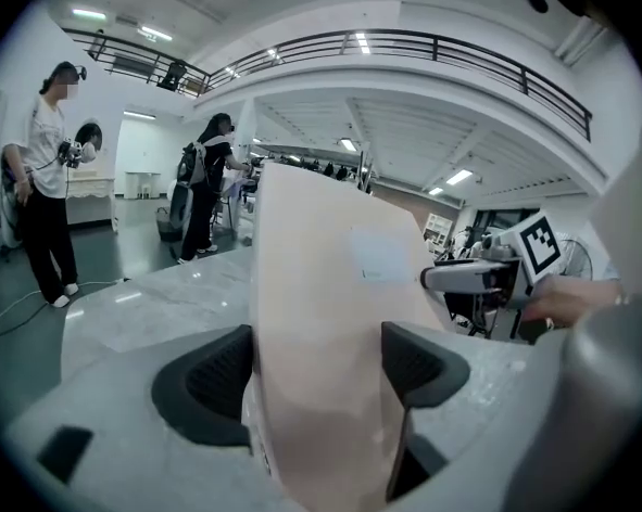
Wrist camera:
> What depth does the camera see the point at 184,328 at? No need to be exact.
8 in.
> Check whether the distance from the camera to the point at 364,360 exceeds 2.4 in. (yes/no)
Yes.
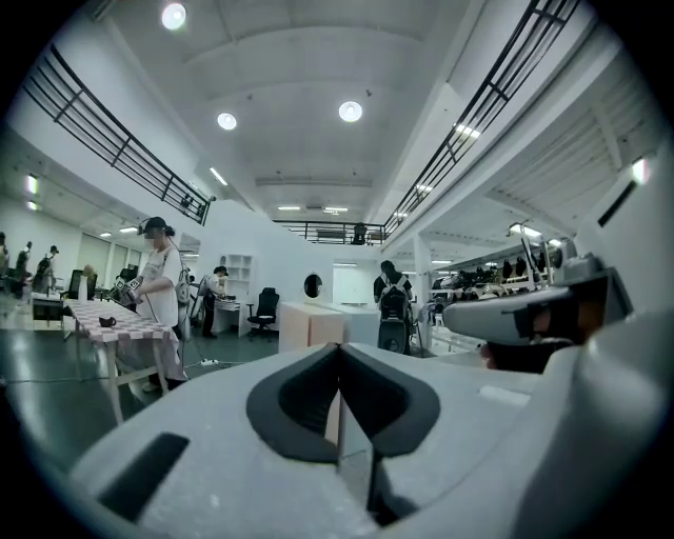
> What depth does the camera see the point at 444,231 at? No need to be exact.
136 in.
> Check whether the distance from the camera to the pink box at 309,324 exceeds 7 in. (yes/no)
Yes.
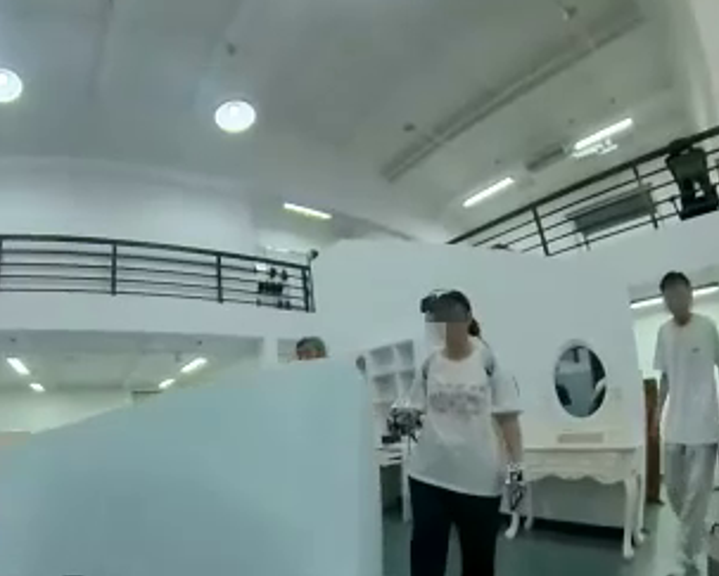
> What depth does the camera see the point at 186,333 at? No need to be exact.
166 in.
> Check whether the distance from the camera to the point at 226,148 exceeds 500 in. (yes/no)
No.
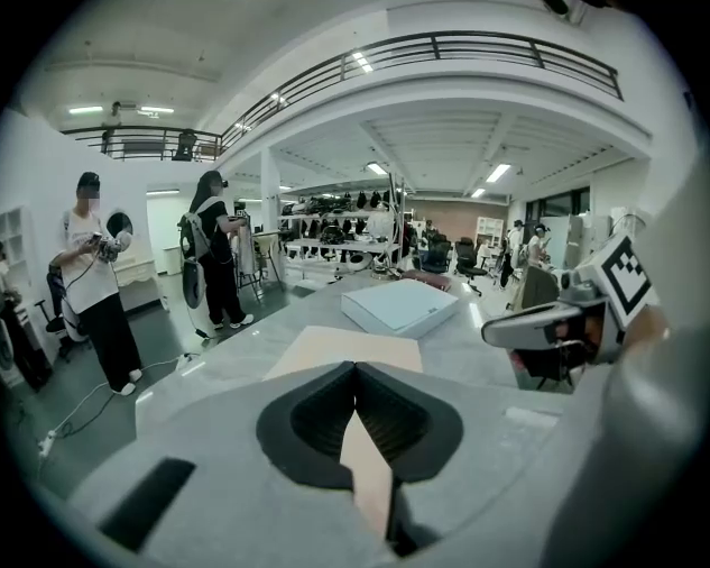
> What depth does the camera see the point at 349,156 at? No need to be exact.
126 in.
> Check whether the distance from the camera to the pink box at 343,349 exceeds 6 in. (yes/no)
Yes.
